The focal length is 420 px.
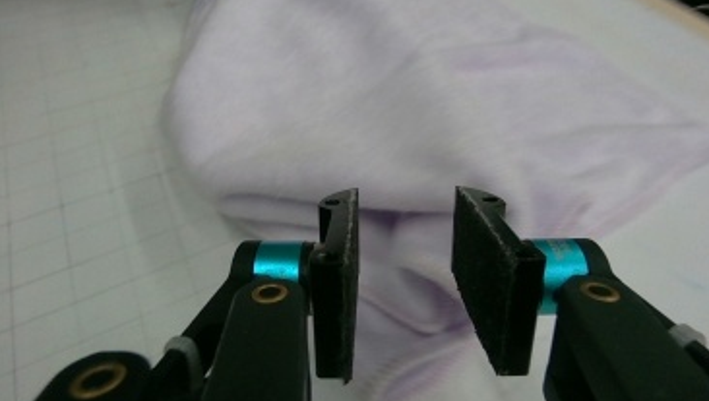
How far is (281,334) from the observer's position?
2.46 inches

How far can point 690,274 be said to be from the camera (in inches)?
7.84

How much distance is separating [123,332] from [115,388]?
0.461 ft

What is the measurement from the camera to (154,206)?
0.702 ft

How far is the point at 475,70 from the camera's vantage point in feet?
0.950

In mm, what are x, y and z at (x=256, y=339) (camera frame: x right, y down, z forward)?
(-14, 21, 62)

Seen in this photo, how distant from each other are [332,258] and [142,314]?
137 mm

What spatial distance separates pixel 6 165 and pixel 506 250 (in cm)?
26.6

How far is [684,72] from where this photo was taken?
30.2cm

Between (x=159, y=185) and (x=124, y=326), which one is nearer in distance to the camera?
(x=124, y=326)

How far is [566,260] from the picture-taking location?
0.081 metres

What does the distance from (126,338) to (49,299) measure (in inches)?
1.69

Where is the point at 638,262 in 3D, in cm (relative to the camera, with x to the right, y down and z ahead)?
(14.0, 3.1, 20.2)

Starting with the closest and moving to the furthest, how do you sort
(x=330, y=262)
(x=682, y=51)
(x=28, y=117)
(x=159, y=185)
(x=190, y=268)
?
(x=330, y=262) → (x=190, y=268) → (x=159, y=185) → (x=28, y=117) → (x=682, y=51)

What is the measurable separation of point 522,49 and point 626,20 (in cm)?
11.1

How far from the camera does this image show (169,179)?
22.5cm

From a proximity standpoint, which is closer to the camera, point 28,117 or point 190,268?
point 190,268

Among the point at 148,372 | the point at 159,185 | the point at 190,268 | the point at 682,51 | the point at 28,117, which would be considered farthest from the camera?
the point at 682,51

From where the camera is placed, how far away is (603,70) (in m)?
0.298

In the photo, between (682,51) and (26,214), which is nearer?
(26,214)

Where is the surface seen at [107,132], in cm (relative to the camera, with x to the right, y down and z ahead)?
(-14.3, -3.9, 24.6)

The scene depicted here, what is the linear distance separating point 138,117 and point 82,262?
0.099m

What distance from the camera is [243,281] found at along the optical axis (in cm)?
8.3
